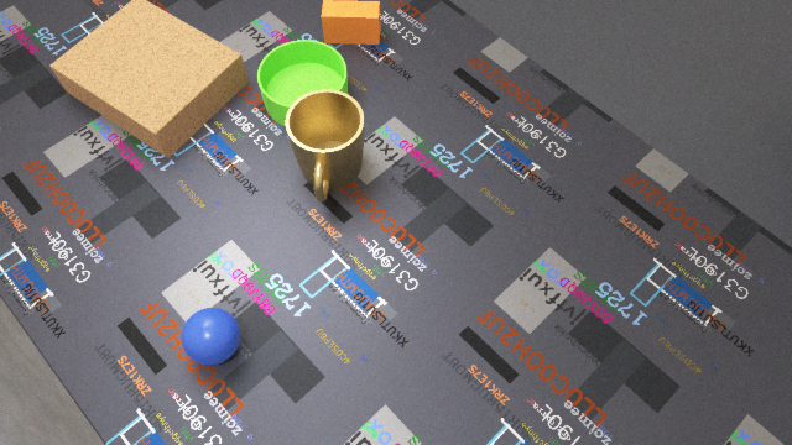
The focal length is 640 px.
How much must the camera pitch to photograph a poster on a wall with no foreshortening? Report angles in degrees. Approx. 61 degrees
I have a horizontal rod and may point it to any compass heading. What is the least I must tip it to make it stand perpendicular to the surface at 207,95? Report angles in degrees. Approx. 1 degree
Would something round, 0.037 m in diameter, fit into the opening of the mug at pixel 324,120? Yes
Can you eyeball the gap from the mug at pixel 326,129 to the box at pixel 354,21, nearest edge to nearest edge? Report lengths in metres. Approx. 0.154 m
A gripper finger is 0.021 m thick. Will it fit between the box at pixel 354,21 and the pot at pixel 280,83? Yes
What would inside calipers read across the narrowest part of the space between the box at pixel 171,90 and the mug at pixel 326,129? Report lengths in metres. Approx. 0.125 m
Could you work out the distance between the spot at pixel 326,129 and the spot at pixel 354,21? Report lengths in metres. Approx. 0.164 m
